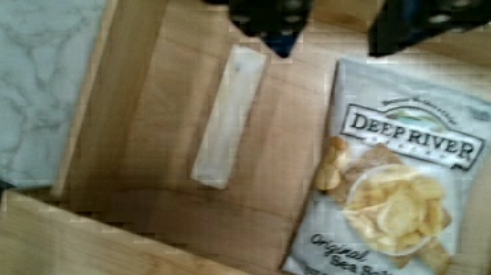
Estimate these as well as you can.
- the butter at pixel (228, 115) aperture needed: 3.0 cm.
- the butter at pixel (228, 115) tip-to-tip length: 11.7 cm.
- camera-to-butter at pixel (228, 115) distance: 33.5 cm.
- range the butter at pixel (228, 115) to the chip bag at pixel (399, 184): 14.4 cm.
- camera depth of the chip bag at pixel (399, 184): 31.2 cm.
